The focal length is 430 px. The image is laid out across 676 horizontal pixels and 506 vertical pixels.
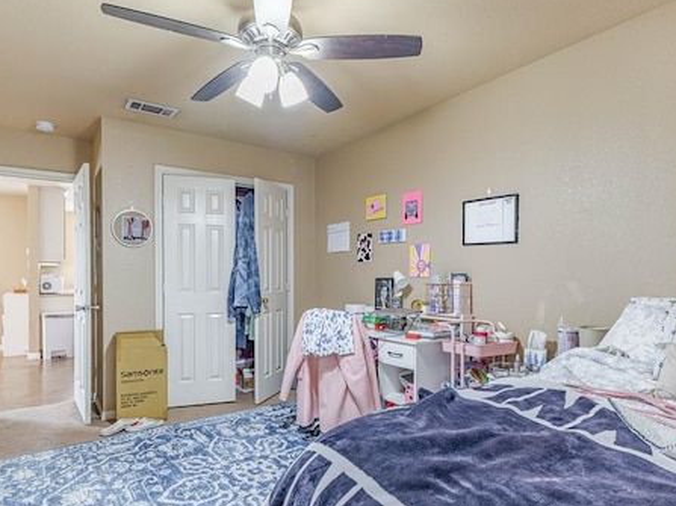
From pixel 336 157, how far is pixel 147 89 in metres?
1.93

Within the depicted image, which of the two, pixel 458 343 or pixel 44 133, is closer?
pixel 458 343

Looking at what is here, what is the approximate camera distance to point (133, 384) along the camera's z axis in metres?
3.35

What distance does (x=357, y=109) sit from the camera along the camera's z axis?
3.41 meters

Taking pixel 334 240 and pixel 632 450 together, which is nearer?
pixel 632 450

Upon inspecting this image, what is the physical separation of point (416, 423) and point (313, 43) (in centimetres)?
159

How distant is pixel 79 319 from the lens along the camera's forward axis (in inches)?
141

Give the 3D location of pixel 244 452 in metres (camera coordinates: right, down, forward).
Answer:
(-0.61, 1.30, 2.72)

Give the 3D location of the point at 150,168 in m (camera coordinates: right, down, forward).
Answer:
(-1.64, -0.73, 3.79)

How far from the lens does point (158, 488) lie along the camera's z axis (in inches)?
88.4

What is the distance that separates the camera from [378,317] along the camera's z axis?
129 inches

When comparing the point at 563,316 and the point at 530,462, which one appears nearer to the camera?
the point at 530,462

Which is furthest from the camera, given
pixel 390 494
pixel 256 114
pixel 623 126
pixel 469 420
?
pixel 256 114

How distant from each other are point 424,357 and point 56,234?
6058mm

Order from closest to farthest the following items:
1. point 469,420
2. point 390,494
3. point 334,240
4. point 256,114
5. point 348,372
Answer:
point 390,494 < point 469,420 < point 348,372 < point 256,114 < point 334,240

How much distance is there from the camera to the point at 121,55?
8.39ft

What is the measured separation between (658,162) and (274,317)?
3201 mm

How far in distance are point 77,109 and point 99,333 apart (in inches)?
72.0

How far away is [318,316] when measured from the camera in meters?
2.97

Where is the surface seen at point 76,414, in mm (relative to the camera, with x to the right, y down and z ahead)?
(-2241, 1390, 3564)

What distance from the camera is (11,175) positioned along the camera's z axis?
387 centimetres

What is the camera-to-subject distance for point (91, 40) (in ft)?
7.86

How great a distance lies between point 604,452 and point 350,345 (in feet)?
6.47
